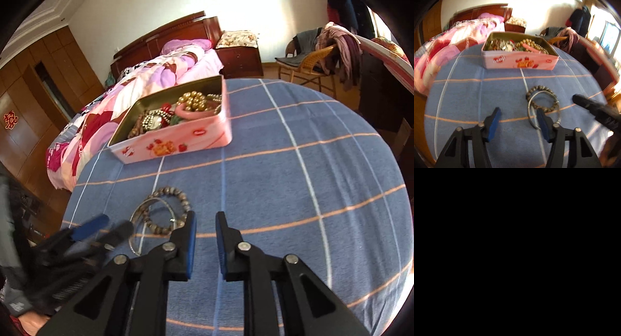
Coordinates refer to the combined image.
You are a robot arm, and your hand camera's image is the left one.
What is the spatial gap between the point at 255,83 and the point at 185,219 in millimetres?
290

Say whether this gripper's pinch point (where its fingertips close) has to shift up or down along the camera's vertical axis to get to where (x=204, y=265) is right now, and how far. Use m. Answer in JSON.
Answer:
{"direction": "down", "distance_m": 0.042}

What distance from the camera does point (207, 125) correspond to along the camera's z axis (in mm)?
180

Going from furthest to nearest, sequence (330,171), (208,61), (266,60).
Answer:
(266,60)
(208,61)
(330,171)

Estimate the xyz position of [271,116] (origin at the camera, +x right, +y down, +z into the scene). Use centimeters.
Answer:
(10.2, -8.9, 20.6)

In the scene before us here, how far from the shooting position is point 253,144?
0.617ft

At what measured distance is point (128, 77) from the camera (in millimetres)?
1109

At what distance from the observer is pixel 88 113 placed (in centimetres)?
83.6

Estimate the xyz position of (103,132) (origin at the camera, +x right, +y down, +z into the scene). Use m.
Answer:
(-0.401, -0.181, 0.539)

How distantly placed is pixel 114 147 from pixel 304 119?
0.291 m

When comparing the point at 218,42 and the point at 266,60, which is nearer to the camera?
the point at 218,42

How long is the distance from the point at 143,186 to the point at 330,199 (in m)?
0.226

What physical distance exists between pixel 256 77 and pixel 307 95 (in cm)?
189.6

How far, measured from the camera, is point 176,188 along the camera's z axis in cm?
18.7

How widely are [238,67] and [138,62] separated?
1.572m

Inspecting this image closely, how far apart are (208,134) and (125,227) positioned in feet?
0.467

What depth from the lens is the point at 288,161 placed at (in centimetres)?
15.6

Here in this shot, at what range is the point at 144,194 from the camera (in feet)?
0.659

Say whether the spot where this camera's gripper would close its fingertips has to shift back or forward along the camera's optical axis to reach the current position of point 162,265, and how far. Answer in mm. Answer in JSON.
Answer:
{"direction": "back", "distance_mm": 75}

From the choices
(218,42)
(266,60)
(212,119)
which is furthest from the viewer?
(266,60)

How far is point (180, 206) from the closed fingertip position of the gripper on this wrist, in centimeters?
4.9

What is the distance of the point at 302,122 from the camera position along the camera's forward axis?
6.95 inches

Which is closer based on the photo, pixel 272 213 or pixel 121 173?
pixel 272 213

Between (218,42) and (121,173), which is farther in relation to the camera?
(218,42)

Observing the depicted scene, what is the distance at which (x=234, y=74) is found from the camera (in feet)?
5.639

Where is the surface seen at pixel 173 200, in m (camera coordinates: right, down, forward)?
(-0.033, 0.028, 0.179)

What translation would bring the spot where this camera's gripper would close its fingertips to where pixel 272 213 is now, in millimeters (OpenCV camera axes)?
(63, -3, 2)
